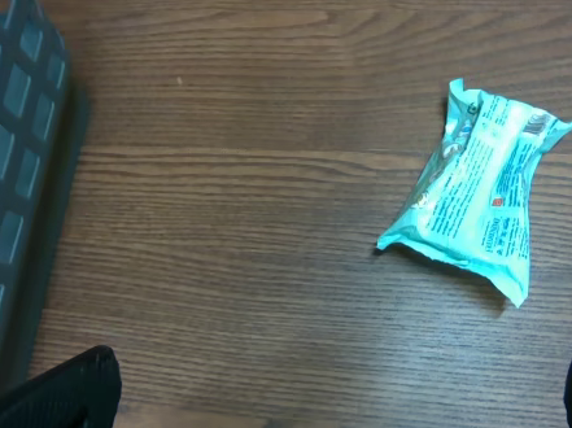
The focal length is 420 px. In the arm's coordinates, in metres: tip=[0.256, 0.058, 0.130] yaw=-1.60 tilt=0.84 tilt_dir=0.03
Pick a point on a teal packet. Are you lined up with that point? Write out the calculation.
Teal packet: pixel (462, 225)
Spot straight below the gripper: (350, 382)
Gap right in the image ≈ 0.060 m
Gap up in the image ≈ 0.077 m
Image right, in the arm's axes = (cos(yaw), sin(yaw)) = (cos(-1.60), sin(-1.60)) = (-0.029, -1.000)
Image up, in the arm's axes = (-sin(yaw), cos(yaw)) = (1.000, -0.029)
Move = gap right × image right + gap up × image up = 0.060 × (-0.029, -1.000) + 0.077 × (1.000, -0.029) = (0.075, -0.062) m
New position = tip + move = (0.256, 0.058) + (0.075, -0.062) = (0.331, -0.004) m
Length of the move = √(0.075² + (-0.062)²) = 0.097 m
Lined up (within 0.02 m)? 0.097 ≥ 0.02, so no
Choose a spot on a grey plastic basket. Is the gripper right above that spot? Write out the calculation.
Grey plastic basket: pixel (1, 101)
Spot straight below the gripper: (350, 382)
Gap right in the image ≈ -0.166 m
Gap up in the image ≈ 0.124 m
Image right, in the arm's axes = (cos(yaw), sin(yaw)) = (cos(-1.60), sin(-1.60)) = (-0.029, -1.000)
Image up, in the arm's axes = (-sin(yaw), cos(yaw)) = (1.000, -0.029)
Move = gap right × image right + gap up × image up = -0.166 × (-0.029, -1.000) + 0.124 × (1.000, -0.029) = (0.129, 0.162) m
New position = tip + move = (0.256, 0.058) + (0.129, 0.162) = (0.385, 0.220) m
Length of the move = √(0.129² + 0.162²) = 0.207 m
Lined up (within 0.02 m)? 0.207 ≥ 0.02, so no
